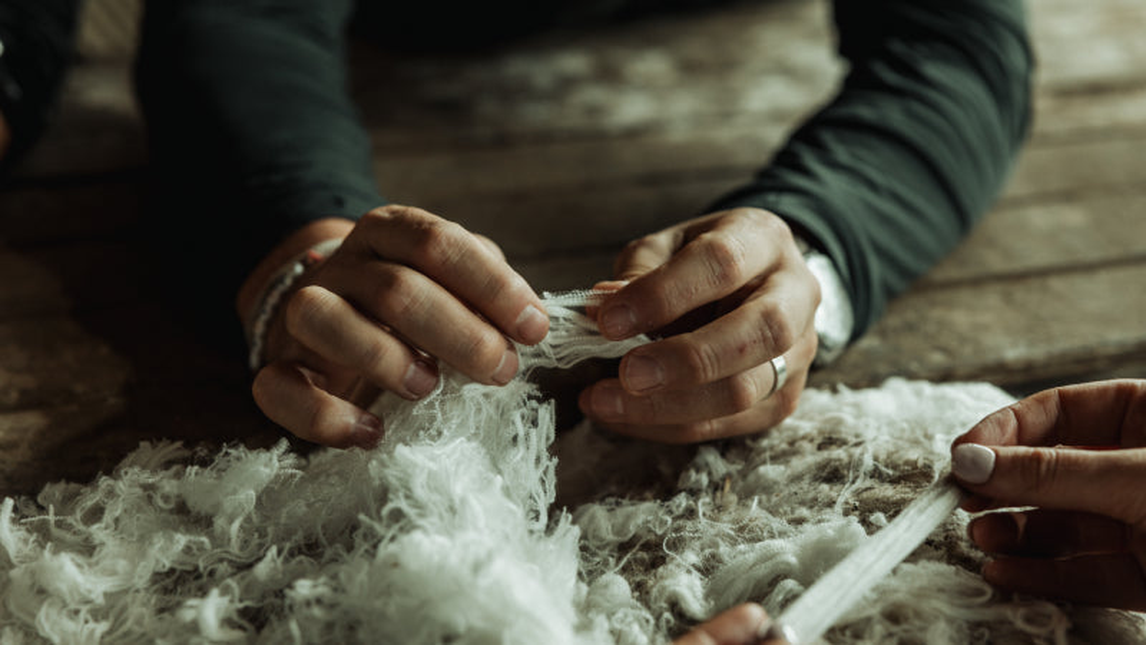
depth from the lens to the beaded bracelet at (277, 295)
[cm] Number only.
52.8
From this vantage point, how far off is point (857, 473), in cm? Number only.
47.6
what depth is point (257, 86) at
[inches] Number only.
25.4
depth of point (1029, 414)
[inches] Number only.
17.6
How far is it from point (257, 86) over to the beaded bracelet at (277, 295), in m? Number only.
0.166
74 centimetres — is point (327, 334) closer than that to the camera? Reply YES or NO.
YES
